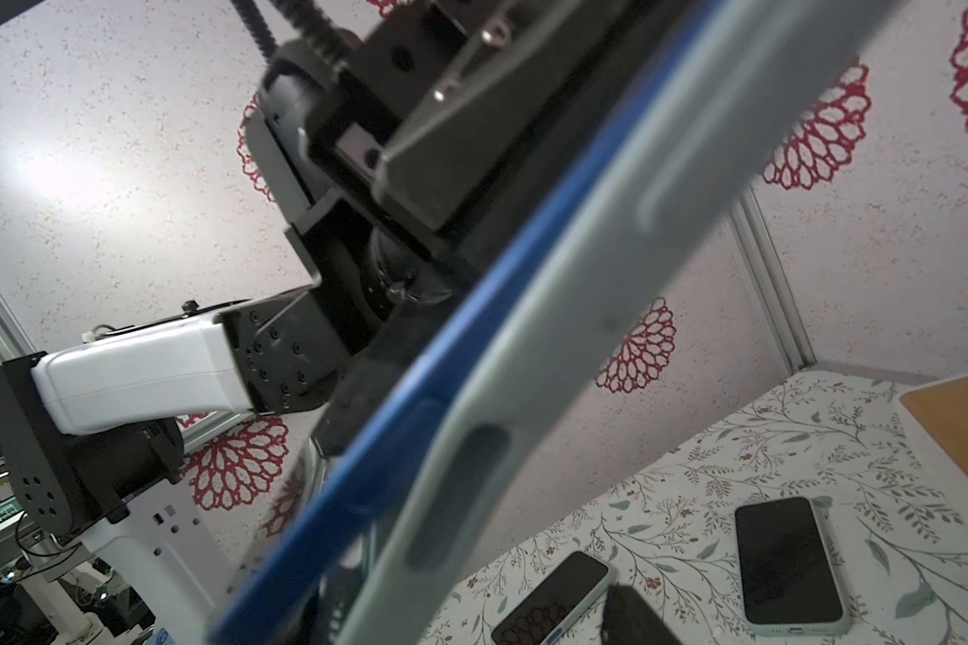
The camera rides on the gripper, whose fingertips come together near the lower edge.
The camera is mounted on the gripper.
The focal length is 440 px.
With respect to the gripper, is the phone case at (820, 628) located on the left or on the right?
right
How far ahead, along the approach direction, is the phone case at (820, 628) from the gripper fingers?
164 mm
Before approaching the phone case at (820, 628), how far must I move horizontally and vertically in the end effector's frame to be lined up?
right: 274 mm, then down: 244 mm
